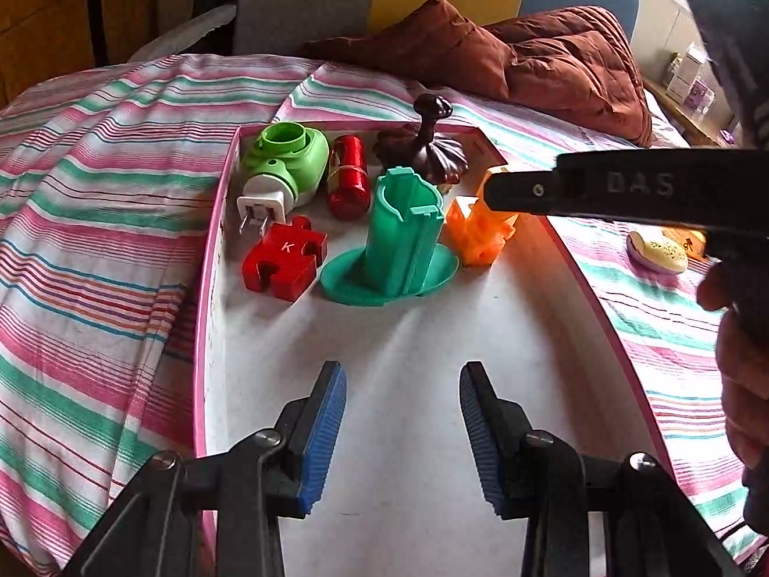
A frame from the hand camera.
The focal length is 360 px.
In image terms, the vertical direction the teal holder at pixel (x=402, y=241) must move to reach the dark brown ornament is up.
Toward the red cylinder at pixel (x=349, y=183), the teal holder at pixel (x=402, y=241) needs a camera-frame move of 3.0cm to the left, 3.9cm up and 4.9cm forward.
